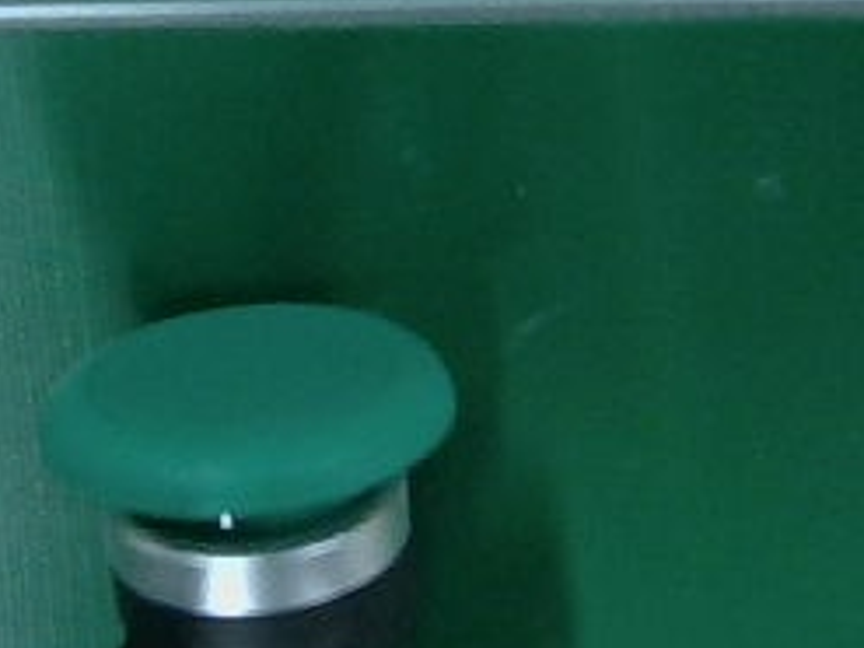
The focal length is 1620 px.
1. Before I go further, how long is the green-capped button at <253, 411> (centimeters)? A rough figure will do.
4 cm
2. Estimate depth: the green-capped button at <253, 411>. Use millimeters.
153 mm
